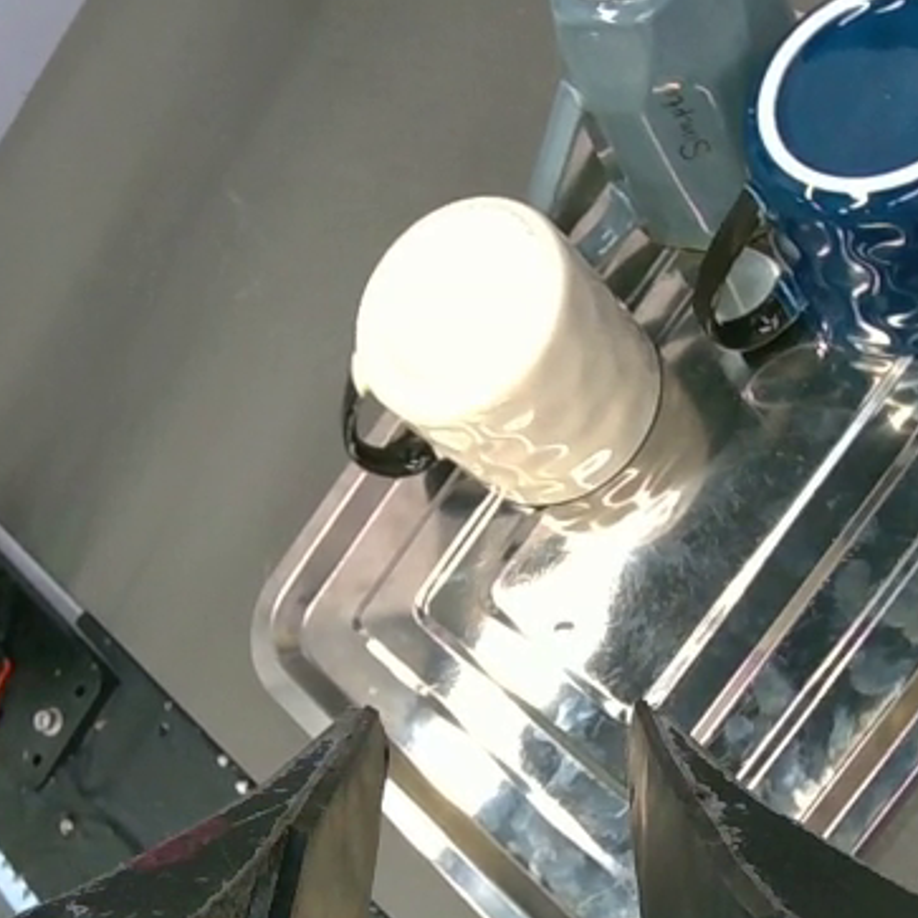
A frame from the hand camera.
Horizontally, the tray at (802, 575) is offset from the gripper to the right.
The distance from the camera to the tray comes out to 347 millimetres.
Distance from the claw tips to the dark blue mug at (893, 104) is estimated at 234 millimetres.
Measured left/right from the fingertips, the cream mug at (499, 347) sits 6 millimetres left.
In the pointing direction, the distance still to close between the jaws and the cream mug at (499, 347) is 185 millimetres.
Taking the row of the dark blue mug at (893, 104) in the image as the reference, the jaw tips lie below it.
